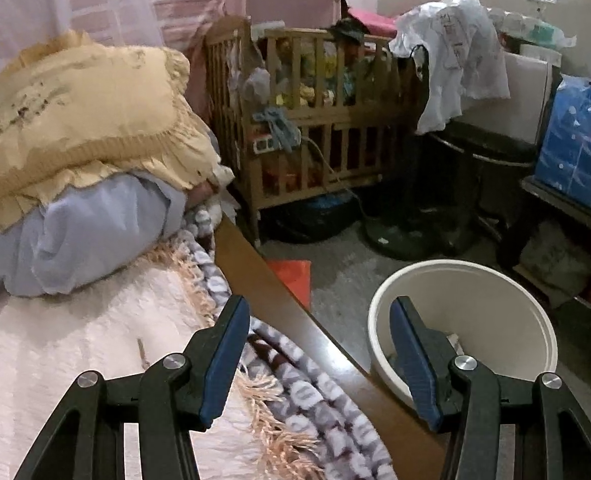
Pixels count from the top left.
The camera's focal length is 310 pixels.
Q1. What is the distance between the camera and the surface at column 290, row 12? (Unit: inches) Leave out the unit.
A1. 40.0

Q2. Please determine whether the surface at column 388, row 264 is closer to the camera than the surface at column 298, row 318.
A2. no

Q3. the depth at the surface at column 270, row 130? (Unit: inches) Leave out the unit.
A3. 37.6

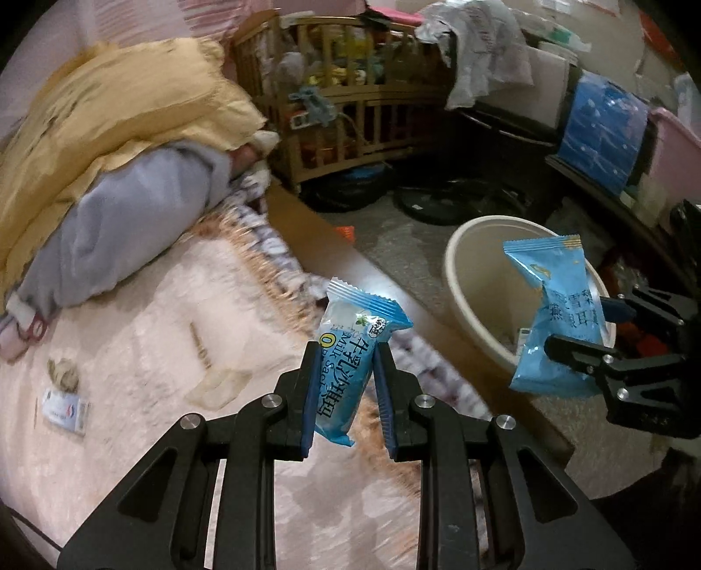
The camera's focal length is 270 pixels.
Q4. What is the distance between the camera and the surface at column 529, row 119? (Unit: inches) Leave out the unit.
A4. 28.7

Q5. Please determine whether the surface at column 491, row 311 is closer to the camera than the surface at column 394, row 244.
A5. yes

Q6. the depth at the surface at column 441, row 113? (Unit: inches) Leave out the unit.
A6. 36.7

